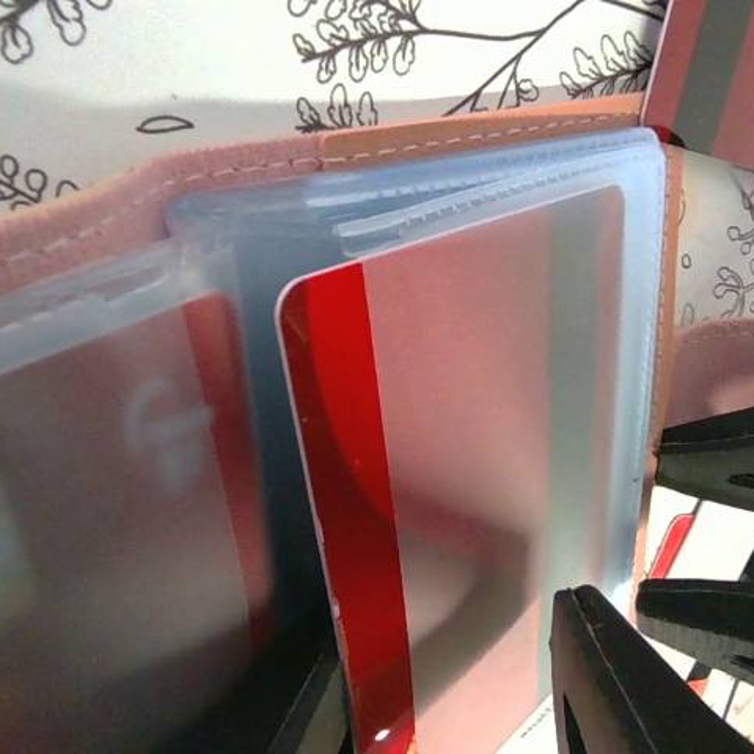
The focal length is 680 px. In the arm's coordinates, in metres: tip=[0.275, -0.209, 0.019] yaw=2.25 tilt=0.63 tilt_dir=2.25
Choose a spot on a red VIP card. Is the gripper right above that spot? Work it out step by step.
Red VIP card: pixel (448, 341)
Going straight down, the gripper lands at: (466, 620)
Offset right in the picture: about -0.002 m
Offset up in the picture: about 0.043 m
Picture right, in the arm's axes = (cos(yaw), sin(yaw)) = (cos(2.25), sin(2.25)) = (-0.628, 0.778)
Picture up, in the arm's axes = (-sin(yaw), cos(yaw)) = (-0.778, -0.628)
Move = offset right * picture right + offset up * picture up = -0.002 * (-0.628, 0.778) + 0.043 * (-0.778, -0.628) = (-0.032, -0.029) m
Target = tip + move = (0.275, -0.209) + (-0.032, -0.029) = (0.243, -0.238) m
Length of the move = sqrt((-0.032)^2 + (-0.029)^2) = 0.043 m
Lined up (within 0.02 m)? 0.043 >= 0.02, so no
